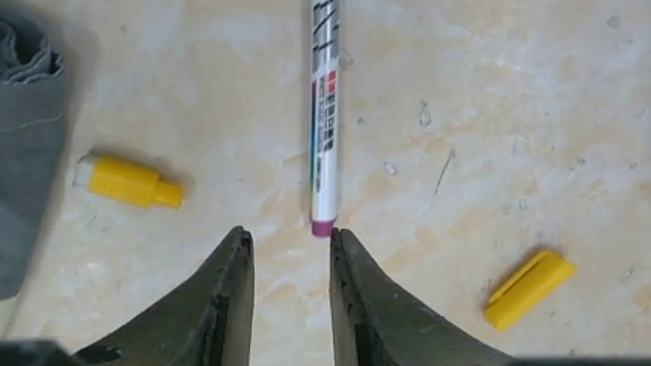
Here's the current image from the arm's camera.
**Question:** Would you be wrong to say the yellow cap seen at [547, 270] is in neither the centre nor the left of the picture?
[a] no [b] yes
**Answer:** a

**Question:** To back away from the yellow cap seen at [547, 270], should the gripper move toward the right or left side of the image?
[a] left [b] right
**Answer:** a

